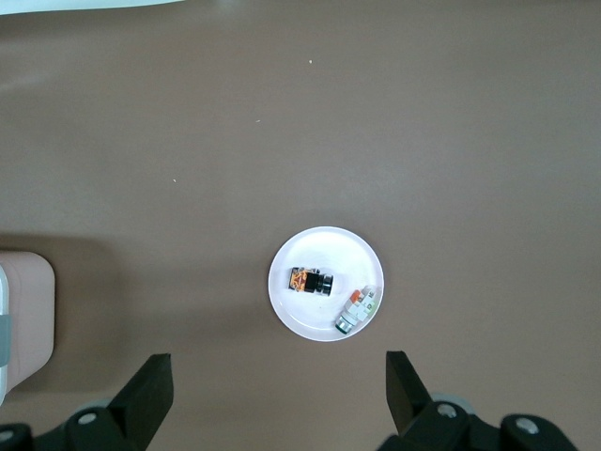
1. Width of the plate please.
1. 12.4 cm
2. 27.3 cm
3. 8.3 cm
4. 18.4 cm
4. 18.4 cm
